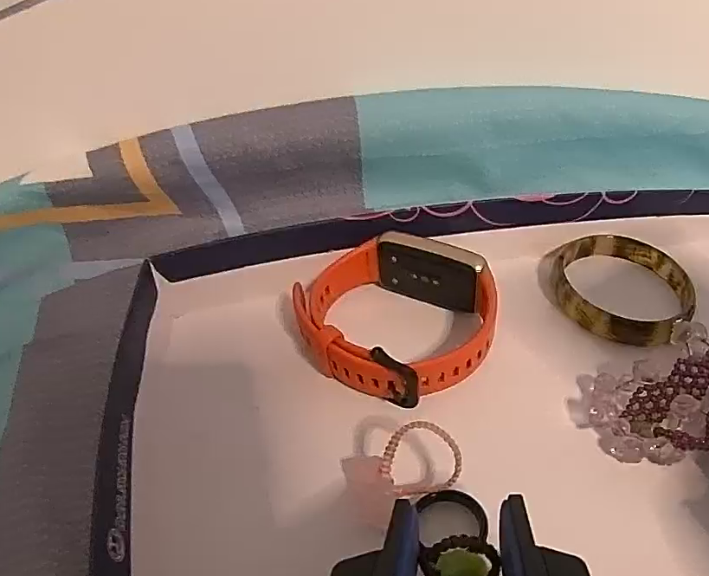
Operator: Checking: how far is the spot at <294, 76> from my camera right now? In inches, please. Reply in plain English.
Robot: The spot at <294, 76> has a depth from the camera of 10.3 inches.
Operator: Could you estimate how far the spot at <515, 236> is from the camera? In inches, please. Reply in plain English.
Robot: From the viewpoint of this photo, the spot at <515, 236> is 8.5 inches away.
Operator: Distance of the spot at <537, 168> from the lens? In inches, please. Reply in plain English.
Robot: In camera coordinates, the spot at <537, 168> has a depth of 11.1 inches.
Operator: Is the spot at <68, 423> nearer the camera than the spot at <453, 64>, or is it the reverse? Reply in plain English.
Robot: Between the spot at <68, 423> and the spot at <453, 64>, the one more in the foreground is the spot at <68, 423>.
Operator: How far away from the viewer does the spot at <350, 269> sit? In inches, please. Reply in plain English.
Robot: The picture puts the spot at <350, 269> at a depth of 8.0 inches.
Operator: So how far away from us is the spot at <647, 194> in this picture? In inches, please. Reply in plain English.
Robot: By my estimate, the spot at <647, 194> is 8.3 inches from the camera.
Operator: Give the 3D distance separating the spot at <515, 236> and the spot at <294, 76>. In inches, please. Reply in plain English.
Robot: The 3D distance between the spot at <515, 236> and the spot at <294, 76> comes to 5.6 inches.
